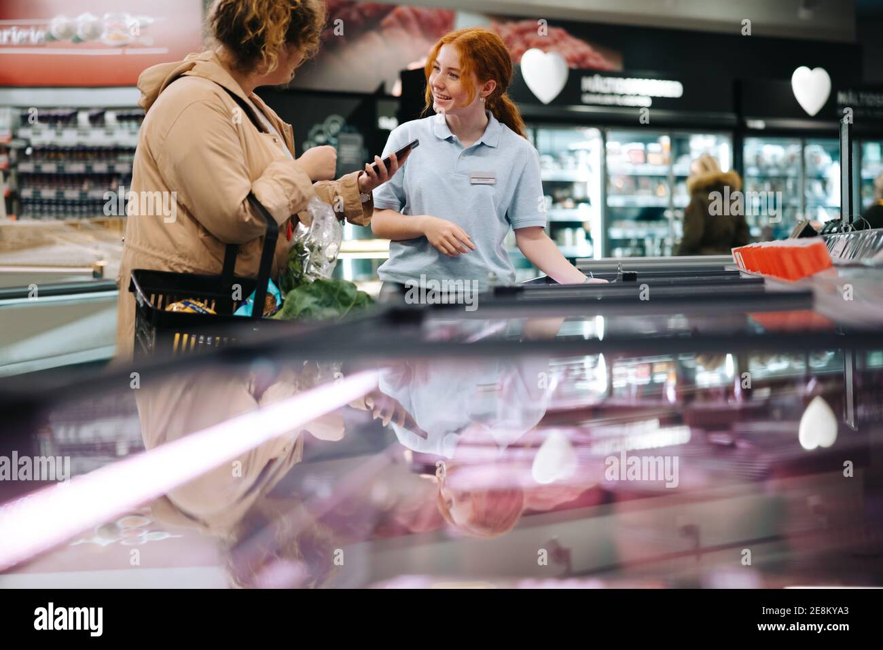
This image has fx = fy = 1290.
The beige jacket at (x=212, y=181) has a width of 0.58 m.
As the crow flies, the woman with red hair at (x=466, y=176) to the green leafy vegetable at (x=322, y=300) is 0.72 m.
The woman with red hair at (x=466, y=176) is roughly 0.43 m across.
